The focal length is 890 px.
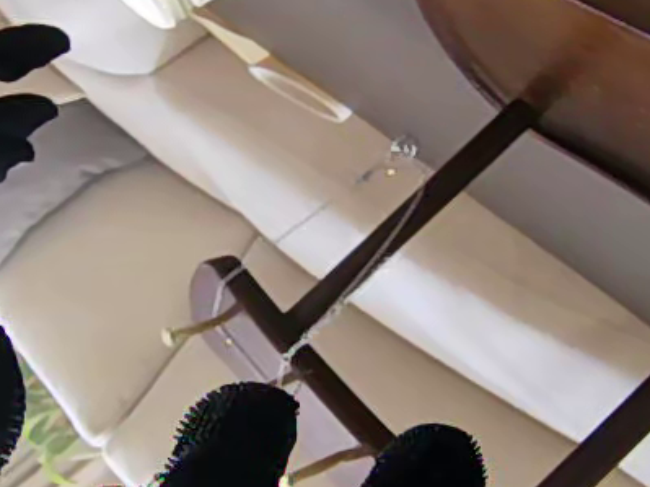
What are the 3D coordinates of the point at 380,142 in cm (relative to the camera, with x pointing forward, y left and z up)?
(68.6, -4.1, 7.6)

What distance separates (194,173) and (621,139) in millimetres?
443

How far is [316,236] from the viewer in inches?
26.31

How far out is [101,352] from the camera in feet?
2.042

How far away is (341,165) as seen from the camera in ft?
2.219

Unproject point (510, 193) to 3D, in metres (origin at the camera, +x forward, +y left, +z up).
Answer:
(0.577, -0.117, 0.031)

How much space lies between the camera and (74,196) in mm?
721

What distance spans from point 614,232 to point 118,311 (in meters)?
0.352

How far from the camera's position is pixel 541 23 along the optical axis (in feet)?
1.107

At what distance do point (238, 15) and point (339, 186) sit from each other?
8.52 inches

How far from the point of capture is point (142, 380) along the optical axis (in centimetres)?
60.6

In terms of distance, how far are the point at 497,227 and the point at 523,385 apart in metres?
0.111

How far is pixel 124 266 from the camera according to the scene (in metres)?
0.679

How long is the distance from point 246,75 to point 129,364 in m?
0.268

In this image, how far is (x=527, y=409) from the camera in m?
0.613

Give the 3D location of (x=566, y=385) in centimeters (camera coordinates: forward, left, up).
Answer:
(58.5, -15.5, -9.3)

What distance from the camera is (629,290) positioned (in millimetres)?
550
